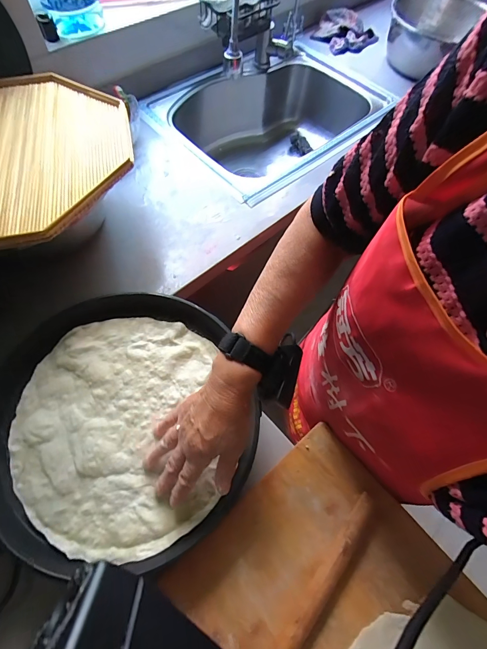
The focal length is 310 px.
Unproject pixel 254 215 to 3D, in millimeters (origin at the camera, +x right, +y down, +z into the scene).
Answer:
(23, -232, 657)

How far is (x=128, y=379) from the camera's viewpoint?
429 millimetres

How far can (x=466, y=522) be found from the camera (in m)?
0.220

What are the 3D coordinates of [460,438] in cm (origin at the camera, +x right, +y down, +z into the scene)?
(14.6, 7.6, 21.6)

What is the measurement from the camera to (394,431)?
0.917ft

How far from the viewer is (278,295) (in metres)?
0.326

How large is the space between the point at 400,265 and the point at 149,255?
1.551 feet

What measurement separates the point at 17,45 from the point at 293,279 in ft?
2.280

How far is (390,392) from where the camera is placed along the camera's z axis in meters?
0.269

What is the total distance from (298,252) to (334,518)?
0.337 m

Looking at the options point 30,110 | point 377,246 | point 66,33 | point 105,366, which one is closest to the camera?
point 377,246

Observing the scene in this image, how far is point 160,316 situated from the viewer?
47.8 centimetres

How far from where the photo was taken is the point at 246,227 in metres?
0.640

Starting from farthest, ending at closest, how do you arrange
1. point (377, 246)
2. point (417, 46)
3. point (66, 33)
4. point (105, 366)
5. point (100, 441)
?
1. point (417, 46)
2. point (66, 33)
3. point (105, 366)
4. point (100, 441)
5. point (377, 246)

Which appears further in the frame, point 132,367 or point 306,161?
point 306,161

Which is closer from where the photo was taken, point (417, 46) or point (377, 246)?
point (377, 246)

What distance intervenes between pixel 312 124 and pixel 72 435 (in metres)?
1.136

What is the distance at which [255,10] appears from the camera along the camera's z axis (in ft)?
2.424

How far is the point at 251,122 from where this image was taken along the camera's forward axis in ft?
3.274

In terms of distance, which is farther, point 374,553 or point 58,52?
point 58,52

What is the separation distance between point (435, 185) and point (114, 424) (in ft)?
1.361

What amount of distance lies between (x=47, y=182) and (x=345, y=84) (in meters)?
0.964

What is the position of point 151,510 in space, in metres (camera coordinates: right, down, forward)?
(-0.109, 0.217, 0.367)
